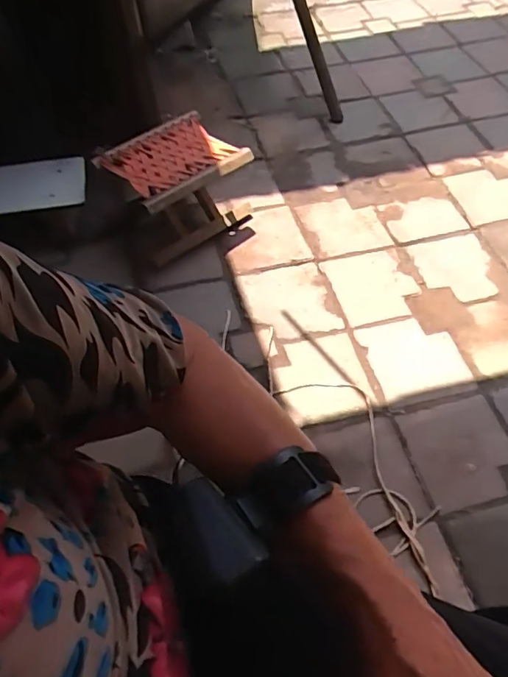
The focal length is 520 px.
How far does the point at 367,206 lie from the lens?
134.4 cm

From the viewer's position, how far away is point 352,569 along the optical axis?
26.6 centimetres

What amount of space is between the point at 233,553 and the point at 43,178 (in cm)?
118.1

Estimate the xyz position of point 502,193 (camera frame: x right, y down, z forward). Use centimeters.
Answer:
(65.4, -38.3, 136.0)

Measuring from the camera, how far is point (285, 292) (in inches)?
45.42

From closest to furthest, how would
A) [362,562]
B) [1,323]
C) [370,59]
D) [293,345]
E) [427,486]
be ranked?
[1,323] → [362,562] → [427,486] → [293,345] → [370,59]

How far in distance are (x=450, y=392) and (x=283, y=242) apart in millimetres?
517

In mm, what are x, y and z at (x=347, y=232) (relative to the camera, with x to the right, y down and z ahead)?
(229, -261, 1269)

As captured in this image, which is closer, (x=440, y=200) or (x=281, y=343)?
(x=281, y=343)

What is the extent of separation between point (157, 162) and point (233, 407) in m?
0.925

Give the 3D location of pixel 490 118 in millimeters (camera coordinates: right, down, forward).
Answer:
(718, -669, 1567)

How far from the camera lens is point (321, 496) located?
0.964 feet

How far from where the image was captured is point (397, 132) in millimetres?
1544

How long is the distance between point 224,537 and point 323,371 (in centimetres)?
76.6

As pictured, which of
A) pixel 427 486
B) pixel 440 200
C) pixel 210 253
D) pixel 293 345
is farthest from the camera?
pixel 440 200

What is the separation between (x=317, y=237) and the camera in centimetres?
122.5

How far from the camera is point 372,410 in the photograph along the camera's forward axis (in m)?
0.967

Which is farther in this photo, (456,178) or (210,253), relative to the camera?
(456,178)

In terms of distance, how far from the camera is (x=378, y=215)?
133.2cm

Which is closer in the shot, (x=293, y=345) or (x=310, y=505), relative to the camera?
(x=310, y=505)

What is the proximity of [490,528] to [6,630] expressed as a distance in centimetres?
86.1

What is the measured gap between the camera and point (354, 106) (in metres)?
1.617

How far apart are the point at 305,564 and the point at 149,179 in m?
0.966
